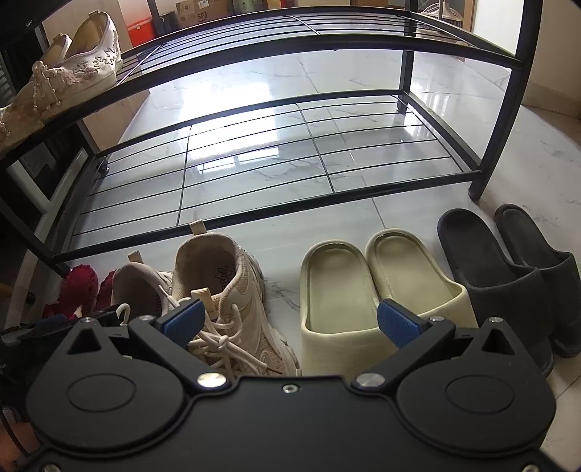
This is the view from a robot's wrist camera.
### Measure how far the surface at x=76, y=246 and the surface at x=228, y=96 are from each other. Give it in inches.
23.0in

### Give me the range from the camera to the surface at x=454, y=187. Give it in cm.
41.7cm

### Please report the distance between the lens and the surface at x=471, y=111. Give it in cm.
58.3cm

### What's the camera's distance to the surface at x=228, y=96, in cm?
71.1cm

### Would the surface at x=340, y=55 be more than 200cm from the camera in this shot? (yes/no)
No

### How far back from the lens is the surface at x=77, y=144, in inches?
19.5in

